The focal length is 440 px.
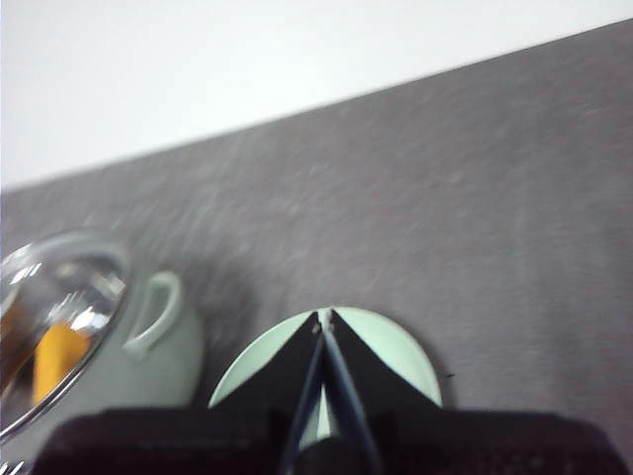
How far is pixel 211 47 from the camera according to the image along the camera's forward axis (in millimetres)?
754

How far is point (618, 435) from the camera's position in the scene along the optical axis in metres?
0.297

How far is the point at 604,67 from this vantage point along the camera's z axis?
1.897 feet

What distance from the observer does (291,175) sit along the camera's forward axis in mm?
665

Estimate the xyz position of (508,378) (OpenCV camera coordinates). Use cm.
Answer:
(14.3, 11.1, 34.9)

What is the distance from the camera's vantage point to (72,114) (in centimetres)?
89.2

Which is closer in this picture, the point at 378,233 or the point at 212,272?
the point at 378,233

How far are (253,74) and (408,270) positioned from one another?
499mm

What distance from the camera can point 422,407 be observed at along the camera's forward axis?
78 mm

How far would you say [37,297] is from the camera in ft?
1.541

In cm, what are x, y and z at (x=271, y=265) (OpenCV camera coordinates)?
(-6.4, 3.6, 54.1)

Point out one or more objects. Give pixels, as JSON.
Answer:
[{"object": "plate", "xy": [396, 361]}]

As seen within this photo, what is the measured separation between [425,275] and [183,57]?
0.589 m

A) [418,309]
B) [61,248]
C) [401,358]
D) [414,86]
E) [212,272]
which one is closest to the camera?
[401,358]

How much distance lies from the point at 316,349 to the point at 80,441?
6.0 cm

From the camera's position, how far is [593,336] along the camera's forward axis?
34.7cm

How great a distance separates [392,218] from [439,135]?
0.526ft

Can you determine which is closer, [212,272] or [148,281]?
[148,281]
